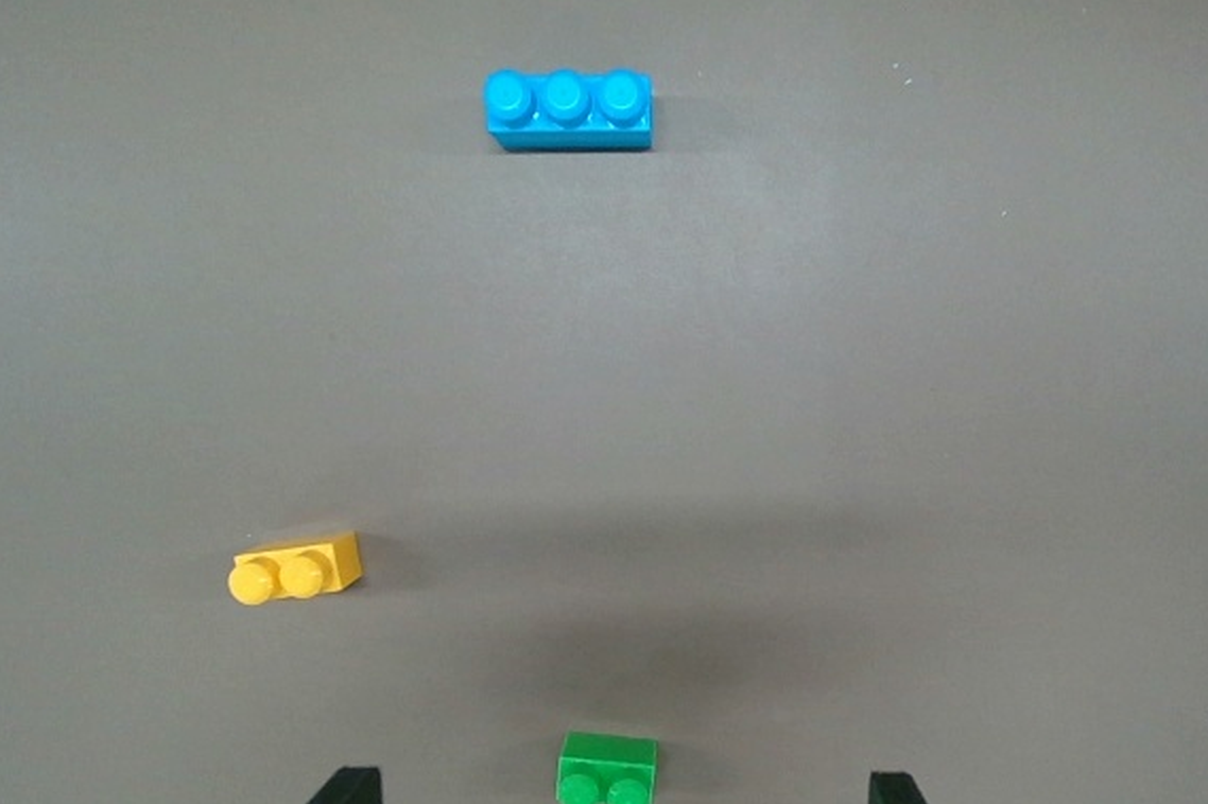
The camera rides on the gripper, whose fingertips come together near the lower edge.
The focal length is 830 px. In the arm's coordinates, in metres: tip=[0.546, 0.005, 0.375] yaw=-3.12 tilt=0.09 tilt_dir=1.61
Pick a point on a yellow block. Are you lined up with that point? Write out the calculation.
Yellow block: at (300, 569)
Going straight down, the gripper lands at: (664, 467)
Offset right in the picture ≈ -0.220 m
Offset up in the picture ≈ -0.048 m
Picture right, in the arm's axes = (cos(yaw), sin(yaw)) = (cos(-3.12), sin(-3.12)) = (-1.000, -0.022)
Picture up, in the arm's axes = (-sin(yaw), cos(yaw)) = (0.022, -1.000)
Move = offset right × picture right + offset up × picture up = -0.220 × (-1.000, -0.022) + (-0.048) × (0.022, -1.000) = (0.219, 0.053) m
Target = tip + move = (0.546, 0.005) + (0.219, 0.053) = (0.765, 0.058) m
Length of the move = √(0.219² + 0.053²) = 0.225 m
Lined up (within 0.02 m)? 0.225 ≥ 0.02, so no
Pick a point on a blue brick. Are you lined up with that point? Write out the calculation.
Blue brick: at (563, 109)
Going straight down, the gripper lands at: (664, 467)
Offset right in the picture ≈ -0.050 m
Offset up in the picture ≈ 0.212 m
Picture right, in the arm's axes = (cos(yaw), sin(yaw)) = (cos(-3.12), sin(-3.12)) = (-1.000, -0.022)
Picture up, in the arm's axes = (-sin(yaw), cos(yaw)) = (0.022, -1.000)
Move = offset right × picture right + offset up × picture up = -0.050 × (-1.000, -0.022) + 0.212 × (0.022, -1.000) = (0.055, -0.211) m
Target = tip + move = (0.546, 0.005) + (0.055, -0.211) = (0.601, -0.206) m
Length of the move = √(0.055² + (-0.211)²) = 0.218 m
Lined up (within 0.02 m)? 0.218 ≥ 0.02, so no
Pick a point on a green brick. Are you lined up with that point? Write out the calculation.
Green brick: at (601, 766)
Going straight down, the gripper lands at: (664, 467)
Offset right in the picture ≈ -0.045 m
Offset up in the picture ≈ -0.188 m
Picture right, in the arm's axes = (cos(yaw), sin(yaw)) = (cos(-3.12), sin(-3.12)) = (-1.000, -0.022)
Picture up, in the arm's axes = (-sin(yaw), cos(yaw)) = (0.022, -1.000)
Move = offset right × picture right + offset up × picture up = -0.045 × (-1.000, -0.022) + (-0.188) × (0.022, -1.000) = (0.041, 0.189) m
Target = tip + move = (0.546, 0.005) + (0.041, 0.189) = (0.587, 0.194) m
Length of the move = √(0.041² + 0.189²) = 0.193 m
Lined up (within 0.02 m)? 0.193 ≥ 0.02, so no
